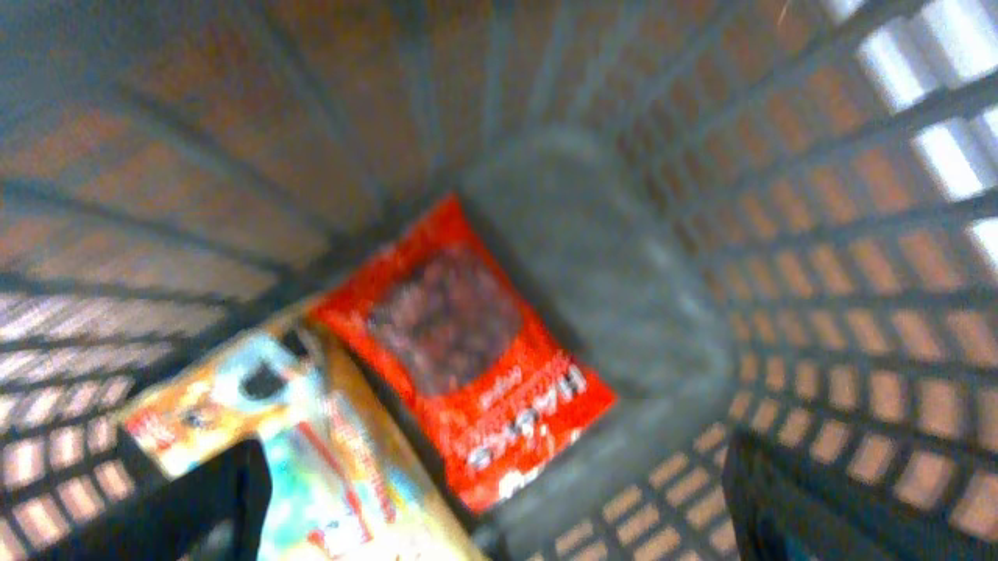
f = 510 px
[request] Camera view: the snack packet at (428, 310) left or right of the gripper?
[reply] Left
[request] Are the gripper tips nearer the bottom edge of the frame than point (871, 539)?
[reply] No
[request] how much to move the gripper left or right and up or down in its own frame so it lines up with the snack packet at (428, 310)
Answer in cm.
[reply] 4.3 centimetres left, then 7.7 centimetres down
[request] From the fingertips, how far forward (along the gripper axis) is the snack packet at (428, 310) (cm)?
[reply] Roughly 19.4 centimetres
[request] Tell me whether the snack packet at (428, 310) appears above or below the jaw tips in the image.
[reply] Above
